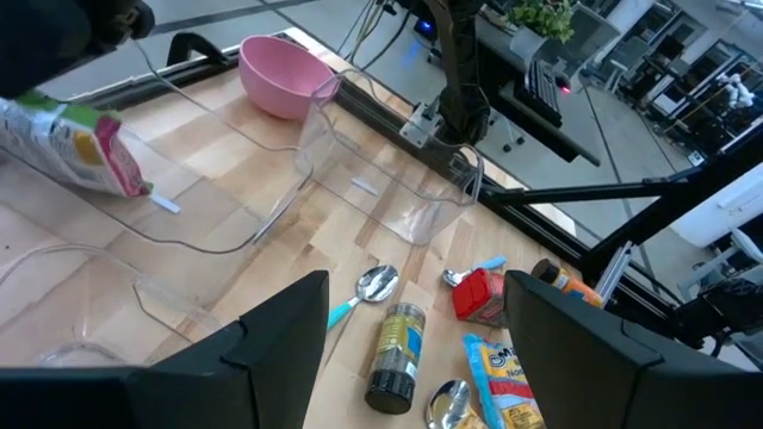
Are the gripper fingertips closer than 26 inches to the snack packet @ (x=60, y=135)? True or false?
true
